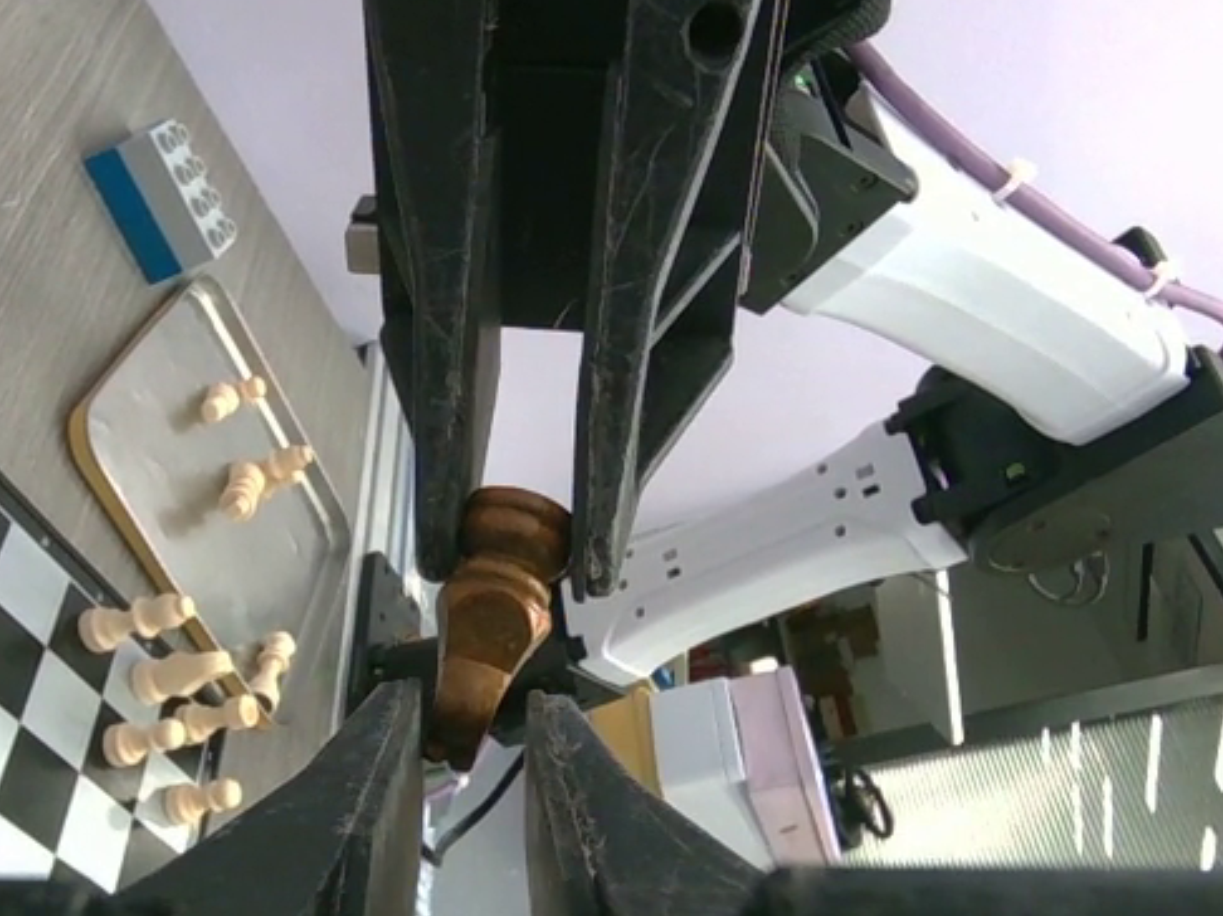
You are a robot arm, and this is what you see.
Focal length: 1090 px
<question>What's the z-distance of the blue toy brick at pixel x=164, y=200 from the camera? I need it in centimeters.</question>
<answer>about 51.2 centimeters</answer>
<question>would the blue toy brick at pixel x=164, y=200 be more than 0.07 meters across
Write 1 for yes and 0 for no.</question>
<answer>0</answer>
